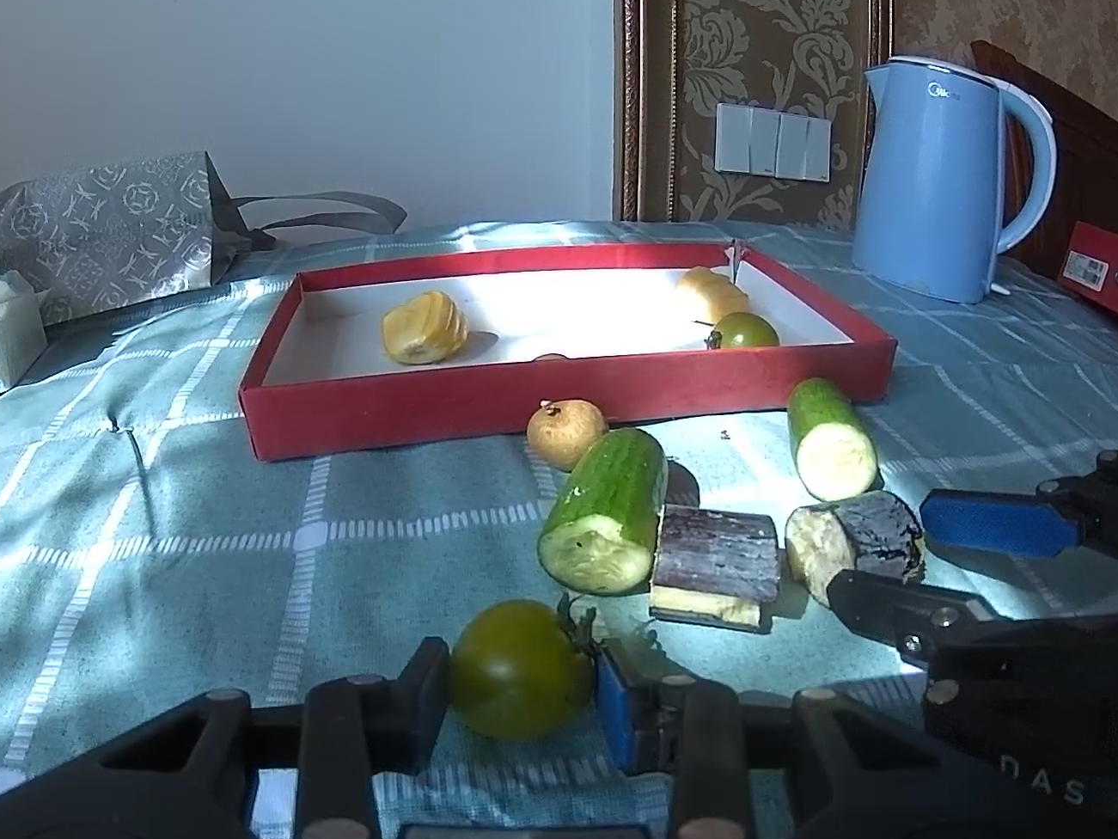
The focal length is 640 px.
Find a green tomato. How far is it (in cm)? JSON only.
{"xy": [518, 673], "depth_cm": 13.3}
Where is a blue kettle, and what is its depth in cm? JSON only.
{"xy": [929, 223], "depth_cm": 46.2}
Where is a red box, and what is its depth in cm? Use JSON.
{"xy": [318, 390], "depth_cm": 23.9}
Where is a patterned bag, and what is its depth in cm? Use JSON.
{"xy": [103, 239], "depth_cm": 41.6}
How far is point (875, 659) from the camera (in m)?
0.164
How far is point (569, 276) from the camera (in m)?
0.415
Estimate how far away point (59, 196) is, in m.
0.382
